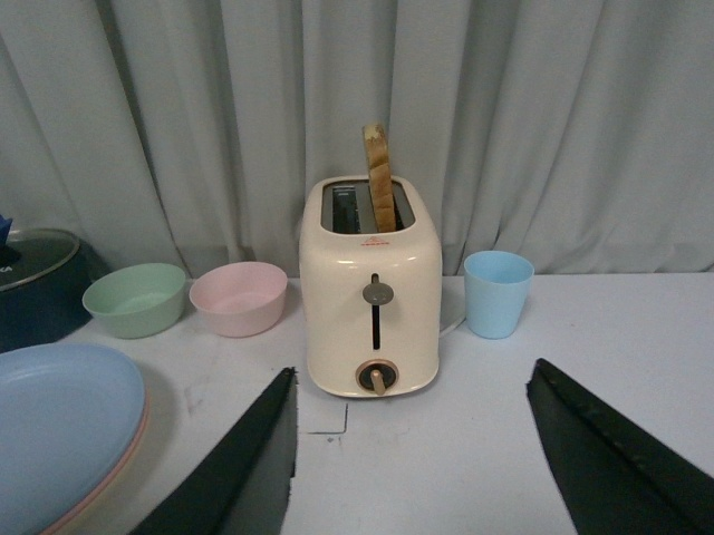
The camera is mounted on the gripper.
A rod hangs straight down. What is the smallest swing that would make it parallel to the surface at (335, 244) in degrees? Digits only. 86
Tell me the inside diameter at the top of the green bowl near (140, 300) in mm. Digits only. 109
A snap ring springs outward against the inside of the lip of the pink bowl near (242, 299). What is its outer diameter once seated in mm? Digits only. 112
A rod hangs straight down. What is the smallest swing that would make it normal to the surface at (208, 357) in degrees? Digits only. 0
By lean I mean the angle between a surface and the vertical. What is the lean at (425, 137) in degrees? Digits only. 6
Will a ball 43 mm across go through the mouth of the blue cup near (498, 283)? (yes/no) Yes.
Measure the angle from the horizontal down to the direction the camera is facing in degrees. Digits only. 28
